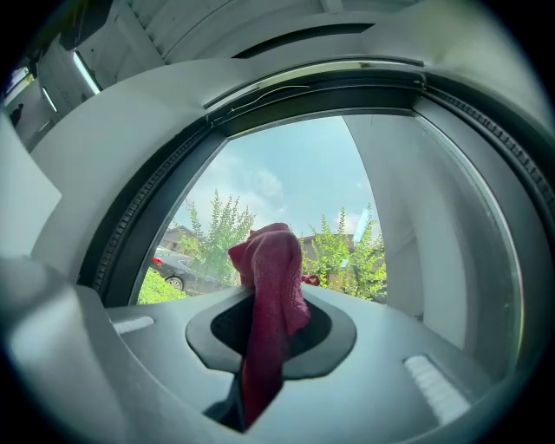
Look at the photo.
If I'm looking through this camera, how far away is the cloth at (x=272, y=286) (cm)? 7.9 cm
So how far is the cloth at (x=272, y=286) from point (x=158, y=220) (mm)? 336 mm
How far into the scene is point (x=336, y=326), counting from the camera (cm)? 4.8 cm
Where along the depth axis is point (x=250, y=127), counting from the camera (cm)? 40.8 cm
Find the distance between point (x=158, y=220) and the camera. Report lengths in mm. 253 mm
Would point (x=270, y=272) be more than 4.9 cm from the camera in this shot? yes
